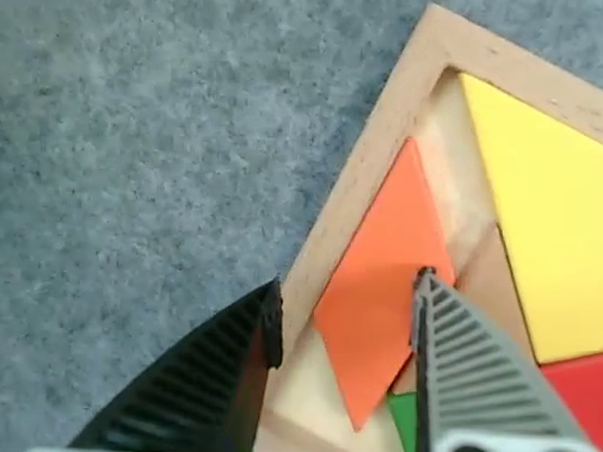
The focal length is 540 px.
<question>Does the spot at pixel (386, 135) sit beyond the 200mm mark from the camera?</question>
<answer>no</answer>
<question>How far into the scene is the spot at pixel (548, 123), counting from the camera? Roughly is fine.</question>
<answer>114mm</answer>
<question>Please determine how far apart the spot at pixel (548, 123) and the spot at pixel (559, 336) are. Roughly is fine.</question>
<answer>49mm</answer>
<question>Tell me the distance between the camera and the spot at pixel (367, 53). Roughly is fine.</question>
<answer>125mm</answer>
